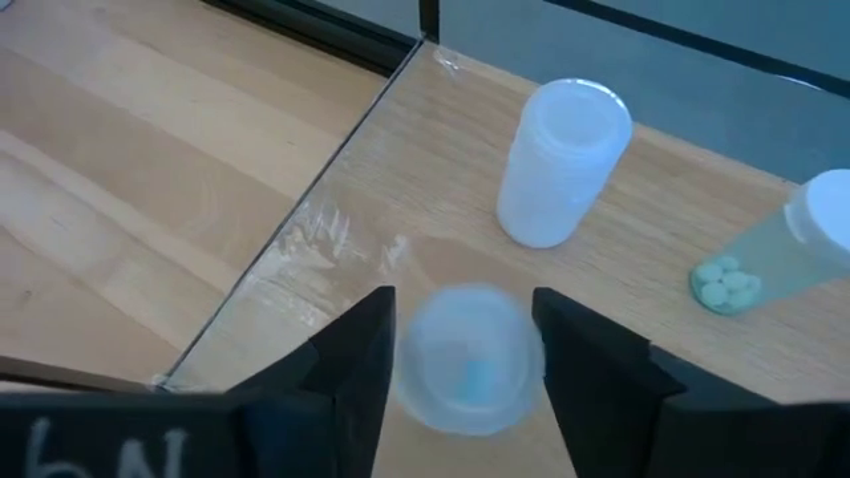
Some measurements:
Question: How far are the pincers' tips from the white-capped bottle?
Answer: Estimated at 2.0 centimetres.

